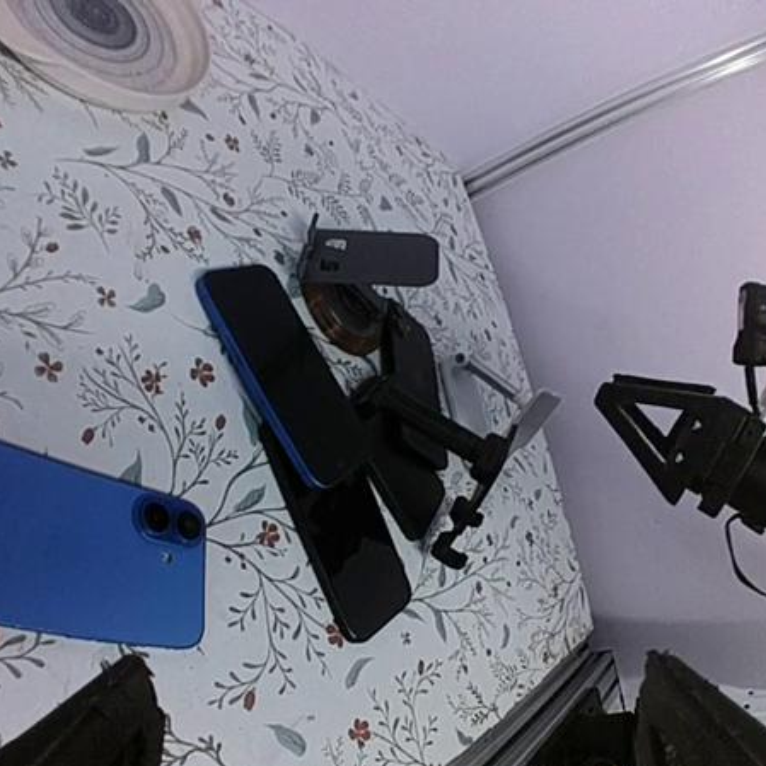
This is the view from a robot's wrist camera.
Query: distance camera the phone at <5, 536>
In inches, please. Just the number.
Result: 7.2
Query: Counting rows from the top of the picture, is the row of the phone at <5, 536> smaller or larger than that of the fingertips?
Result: smaller
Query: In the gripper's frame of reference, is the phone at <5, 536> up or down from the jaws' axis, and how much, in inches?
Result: down by 1.5
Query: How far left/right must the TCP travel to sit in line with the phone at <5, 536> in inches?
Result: left by 5.9
